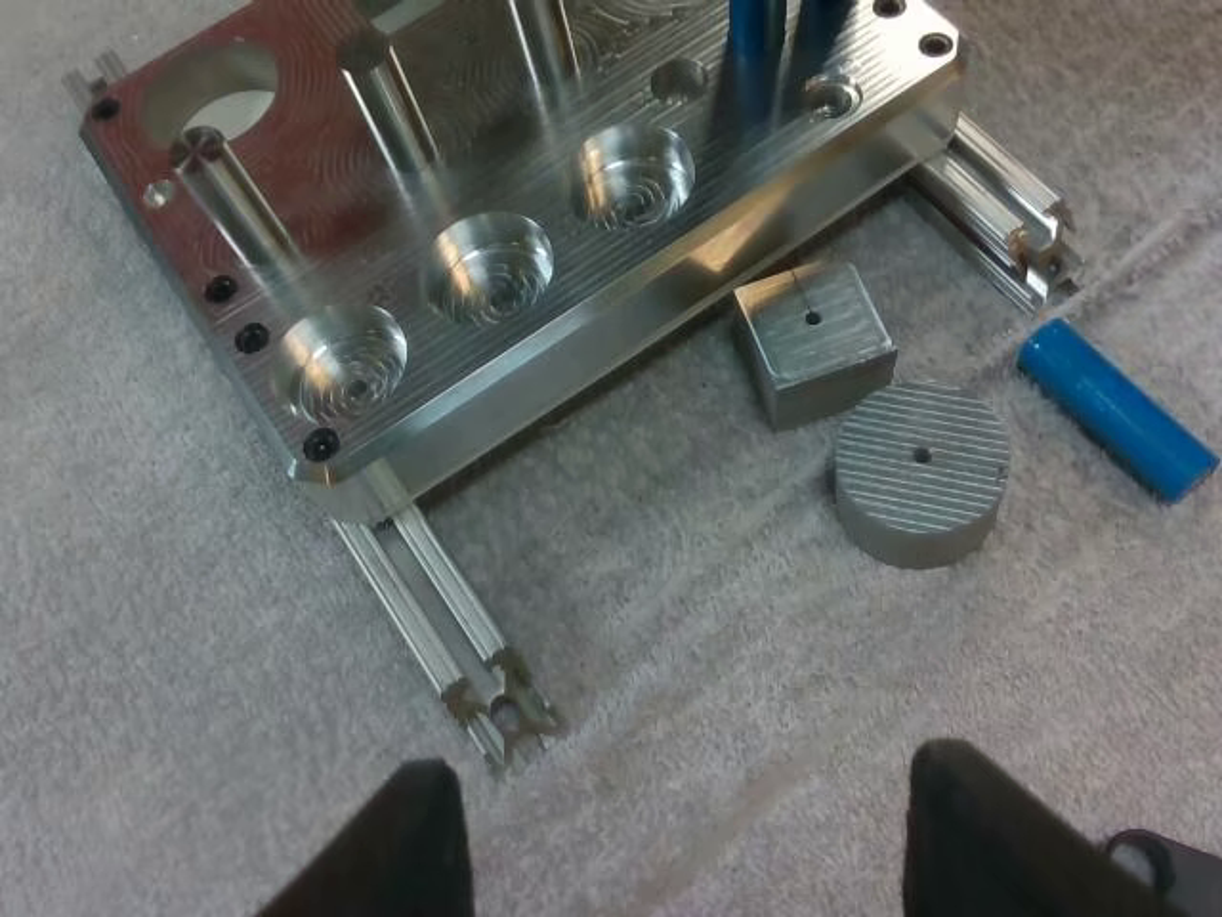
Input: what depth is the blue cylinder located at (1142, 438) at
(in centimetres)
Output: Roughly 34.3 centimetres from the viewpoint.
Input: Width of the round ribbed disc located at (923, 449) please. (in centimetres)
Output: My estimate is 4.8 centimetres.
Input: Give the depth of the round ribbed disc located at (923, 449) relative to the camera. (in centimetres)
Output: It's 33.6 centimetres away.
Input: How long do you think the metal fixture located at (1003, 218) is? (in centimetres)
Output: My estimate is 6.2 centimetres.
